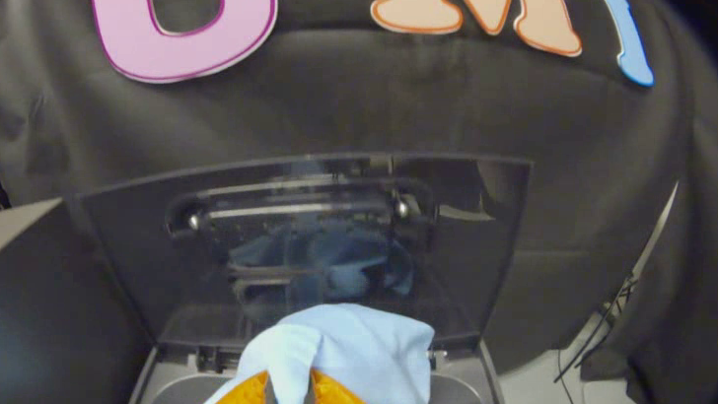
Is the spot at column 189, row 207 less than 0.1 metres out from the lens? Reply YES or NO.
NO
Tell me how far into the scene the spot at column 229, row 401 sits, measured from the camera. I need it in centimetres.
Looks like 8.6 centimetres.
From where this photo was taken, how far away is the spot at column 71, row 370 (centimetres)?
Looks like 14.6 centimetres.
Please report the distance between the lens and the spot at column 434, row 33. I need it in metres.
It's roughly 0.315 metres from the lens.
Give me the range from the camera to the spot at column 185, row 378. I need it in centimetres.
23.9 centimetres from the camera.
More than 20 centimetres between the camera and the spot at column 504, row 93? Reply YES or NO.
YES
